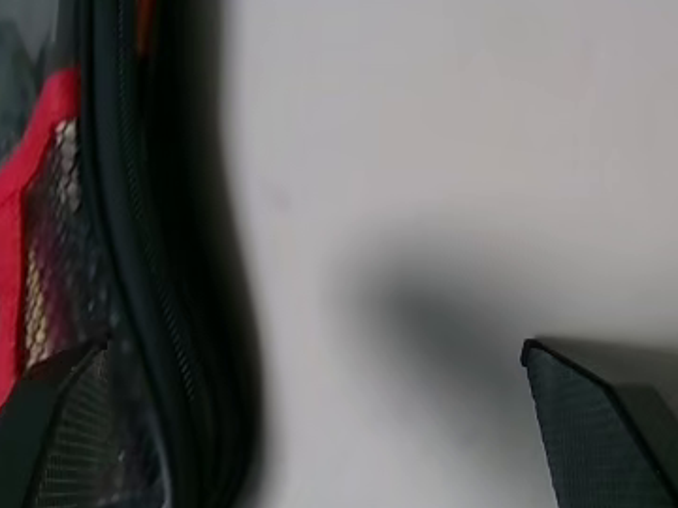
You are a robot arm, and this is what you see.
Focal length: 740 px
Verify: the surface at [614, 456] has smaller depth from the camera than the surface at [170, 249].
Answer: Yes.
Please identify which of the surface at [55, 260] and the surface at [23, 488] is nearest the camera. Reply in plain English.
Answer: The surface at [23, 488] is the nearer one.
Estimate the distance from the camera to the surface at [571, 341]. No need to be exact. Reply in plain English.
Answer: Around 5 in.
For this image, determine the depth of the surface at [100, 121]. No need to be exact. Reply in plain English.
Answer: That's 7 in.
